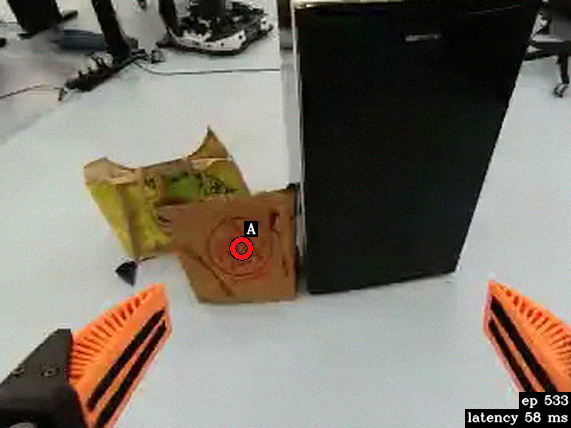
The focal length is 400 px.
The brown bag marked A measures 13 inches across.
